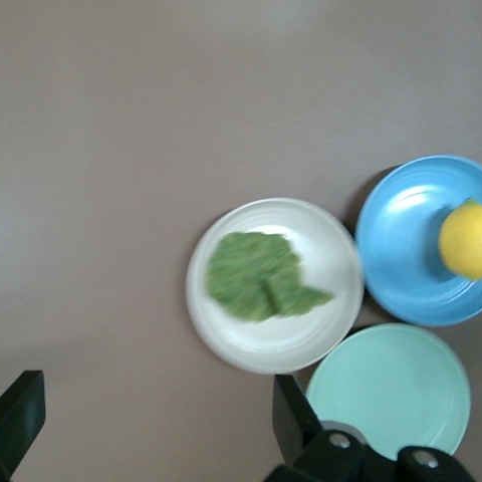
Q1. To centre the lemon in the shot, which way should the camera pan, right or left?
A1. right

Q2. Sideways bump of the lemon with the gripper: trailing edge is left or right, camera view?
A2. left

